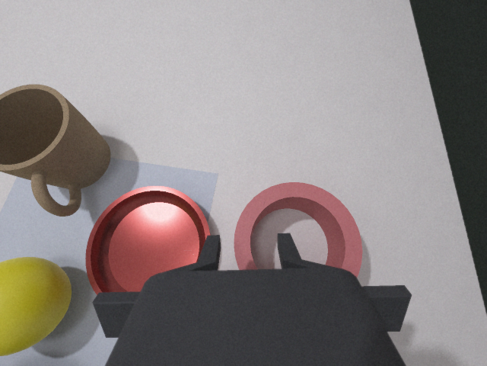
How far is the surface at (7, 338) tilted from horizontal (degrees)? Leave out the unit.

51

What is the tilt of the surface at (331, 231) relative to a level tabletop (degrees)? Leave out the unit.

90

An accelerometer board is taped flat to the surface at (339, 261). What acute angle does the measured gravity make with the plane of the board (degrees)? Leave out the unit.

1

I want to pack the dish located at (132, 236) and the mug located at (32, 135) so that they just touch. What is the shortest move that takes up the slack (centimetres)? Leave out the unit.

2

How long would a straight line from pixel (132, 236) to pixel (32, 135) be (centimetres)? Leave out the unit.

15

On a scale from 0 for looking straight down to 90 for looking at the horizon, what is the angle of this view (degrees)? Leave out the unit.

18

